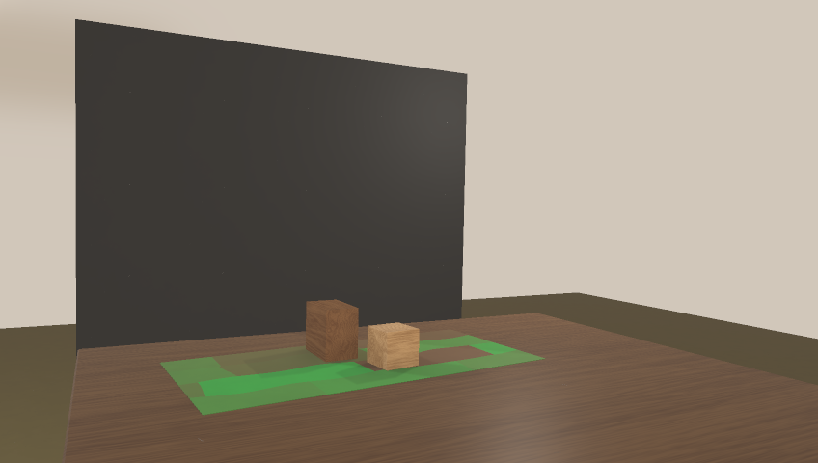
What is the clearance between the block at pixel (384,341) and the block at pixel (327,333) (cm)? 2.3
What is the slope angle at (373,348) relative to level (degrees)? 90
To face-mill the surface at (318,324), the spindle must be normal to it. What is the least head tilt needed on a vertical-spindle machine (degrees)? 90
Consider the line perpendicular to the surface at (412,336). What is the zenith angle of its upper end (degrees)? 90
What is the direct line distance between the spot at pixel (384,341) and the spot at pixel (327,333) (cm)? 7.8
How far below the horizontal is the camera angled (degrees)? 2
